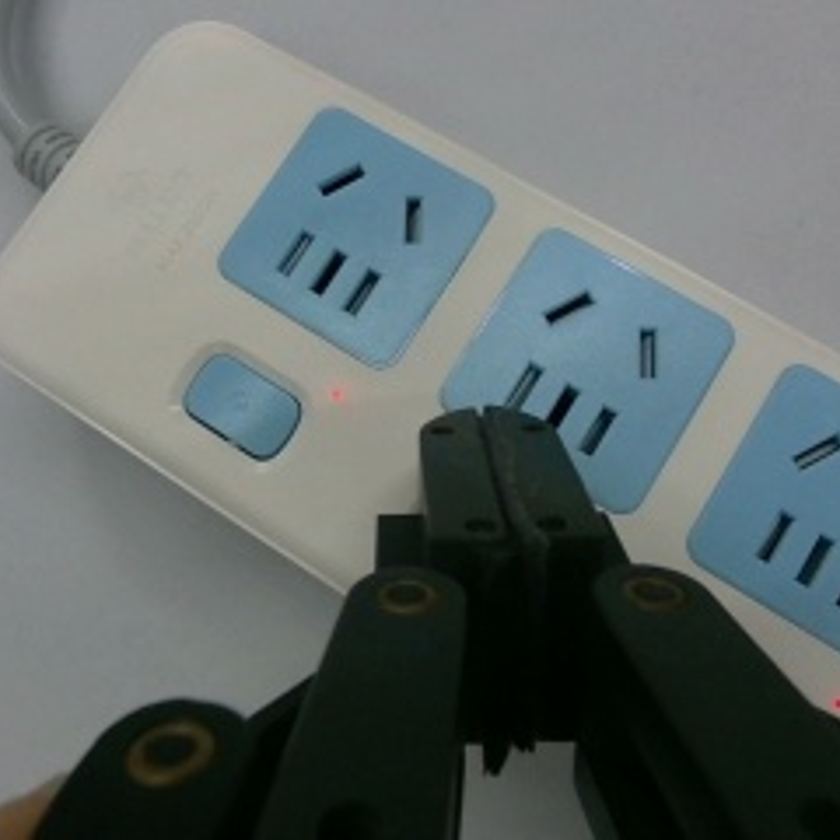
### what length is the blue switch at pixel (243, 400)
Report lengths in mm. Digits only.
18

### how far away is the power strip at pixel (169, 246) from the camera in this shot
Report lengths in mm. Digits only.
124

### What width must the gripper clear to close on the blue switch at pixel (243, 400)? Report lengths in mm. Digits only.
11

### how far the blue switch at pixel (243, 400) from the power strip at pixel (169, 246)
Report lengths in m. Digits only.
0.029

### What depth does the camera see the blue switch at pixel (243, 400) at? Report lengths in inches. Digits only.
4.7

